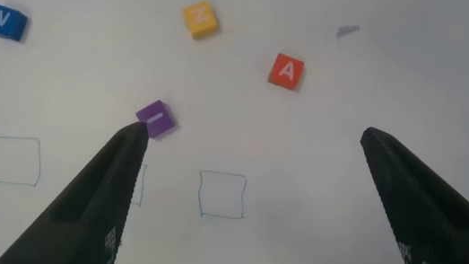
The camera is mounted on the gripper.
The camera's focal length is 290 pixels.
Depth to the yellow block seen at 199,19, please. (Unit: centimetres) 31.0
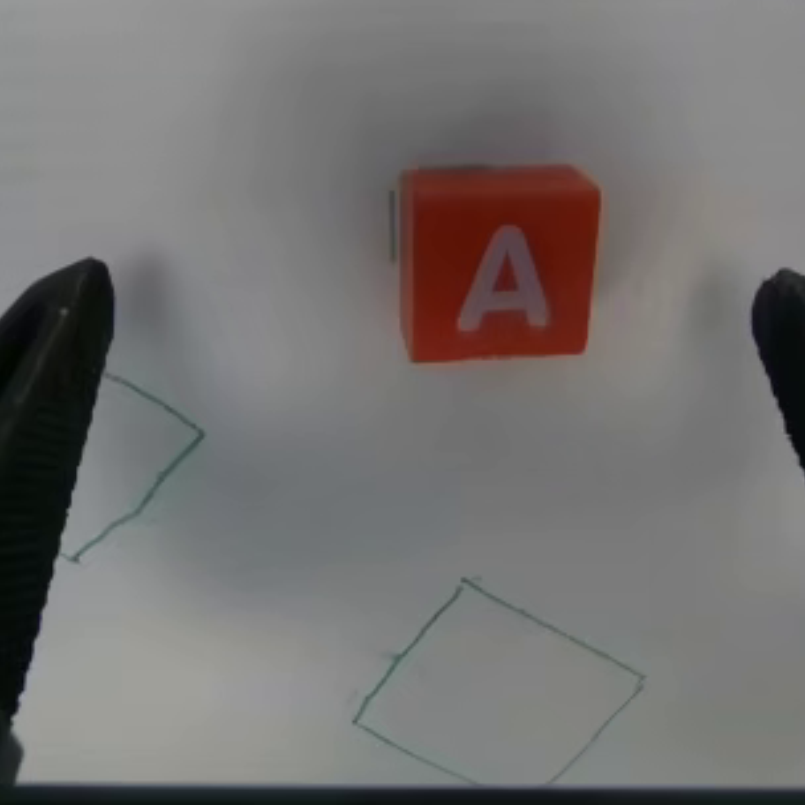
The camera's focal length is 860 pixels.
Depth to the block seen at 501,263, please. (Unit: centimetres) 13.4
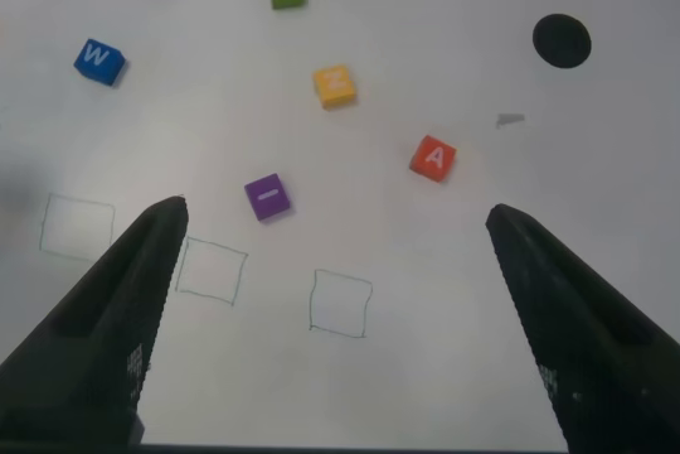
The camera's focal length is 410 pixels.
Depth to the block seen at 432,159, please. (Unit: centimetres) 35.5
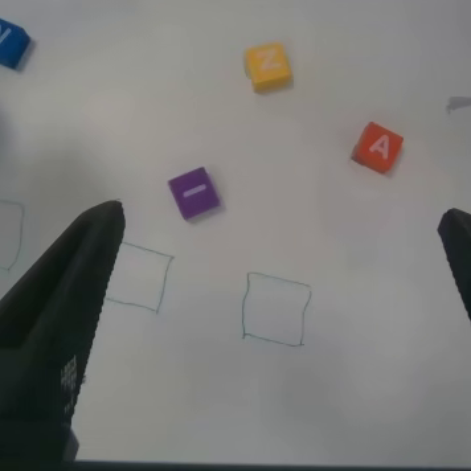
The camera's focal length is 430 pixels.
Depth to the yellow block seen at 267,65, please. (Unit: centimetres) 33.7
